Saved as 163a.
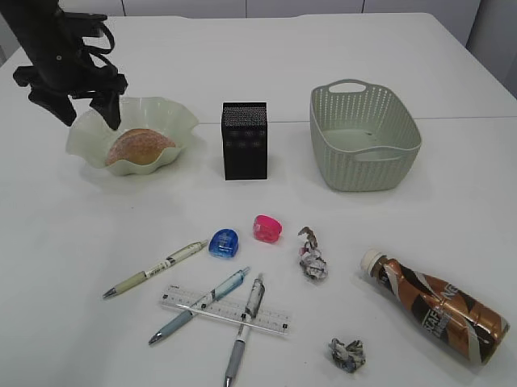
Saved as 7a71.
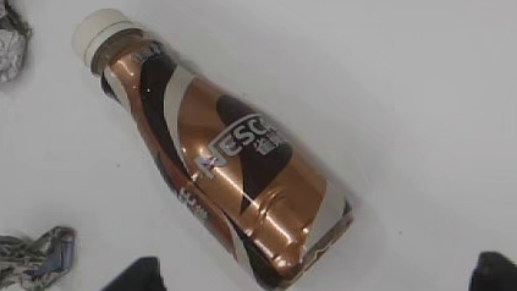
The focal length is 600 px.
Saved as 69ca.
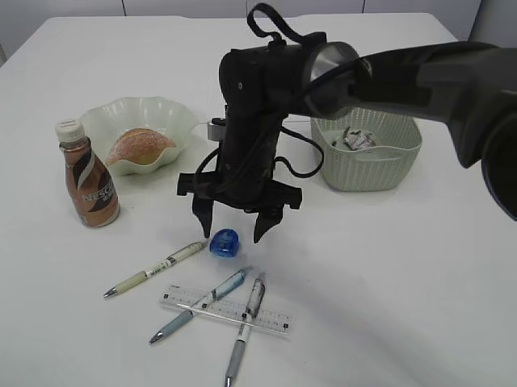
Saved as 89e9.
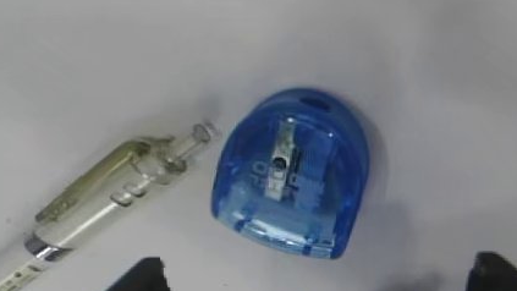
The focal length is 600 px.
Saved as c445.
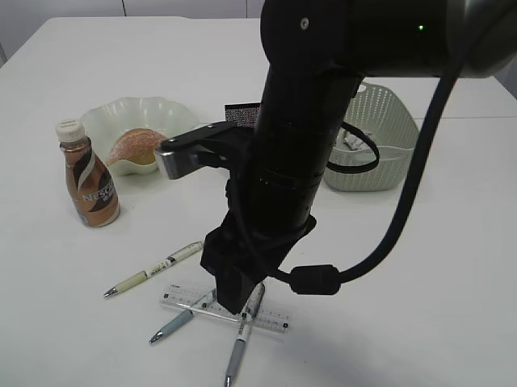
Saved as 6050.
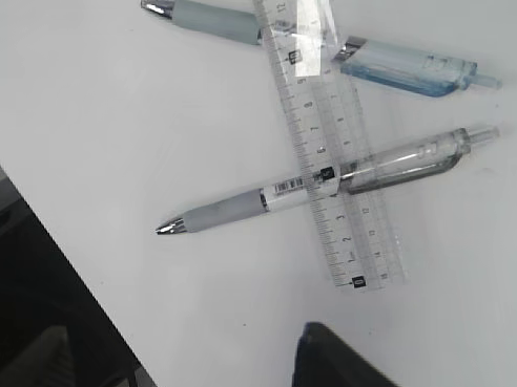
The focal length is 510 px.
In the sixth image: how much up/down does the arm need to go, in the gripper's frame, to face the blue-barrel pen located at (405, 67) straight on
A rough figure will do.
5 centimeters up

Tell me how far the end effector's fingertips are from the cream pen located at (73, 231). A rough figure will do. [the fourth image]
8 centimeters

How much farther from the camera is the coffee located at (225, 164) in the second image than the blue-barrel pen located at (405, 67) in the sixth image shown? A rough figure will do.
6 centimeters

